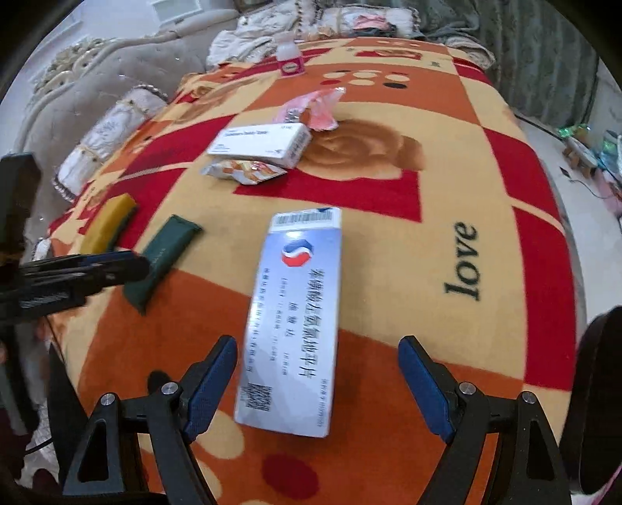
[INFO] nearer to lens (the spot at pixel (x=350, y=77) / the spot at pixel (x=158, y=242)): the spot at pixel (x=158, y=242)
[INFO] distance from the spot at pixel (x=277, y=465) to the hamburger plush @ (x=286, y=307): not found
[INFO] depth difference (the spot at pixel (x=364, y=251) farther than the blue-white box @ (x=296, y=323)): 1.3 inches
